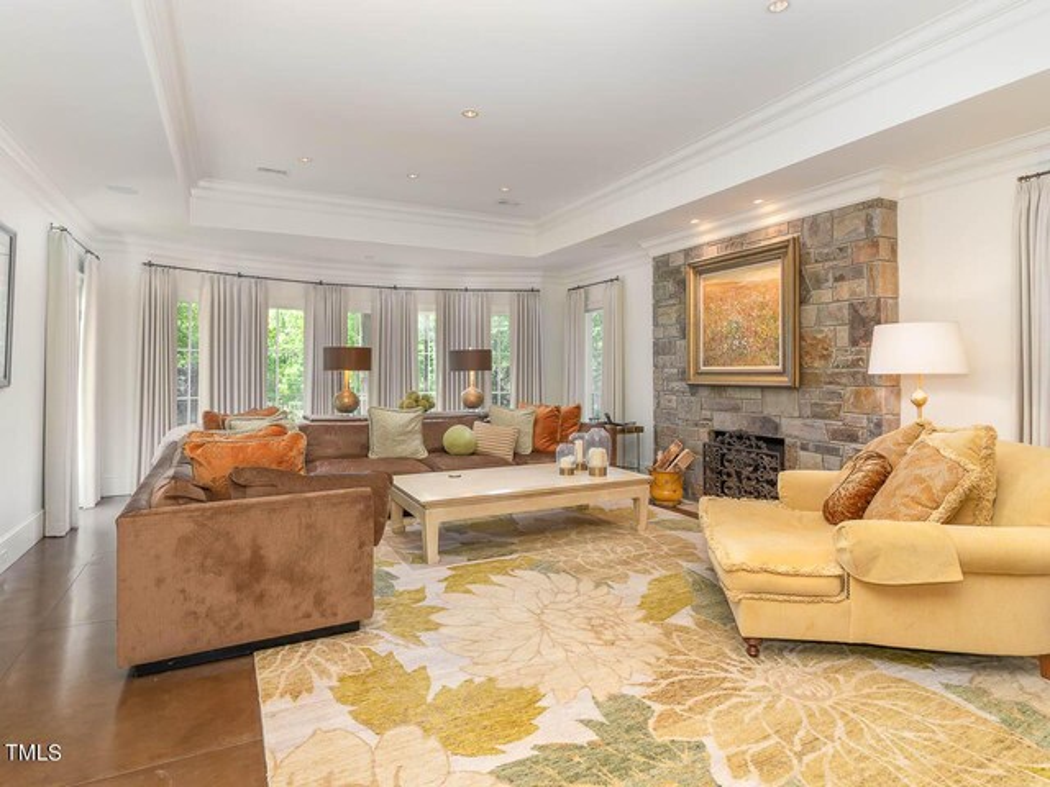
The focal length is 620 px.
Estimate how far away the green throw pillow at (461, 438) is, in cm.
560.2
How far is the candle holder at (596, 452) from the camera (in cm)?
453.1
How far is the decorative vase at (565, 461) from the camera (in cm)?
457.4
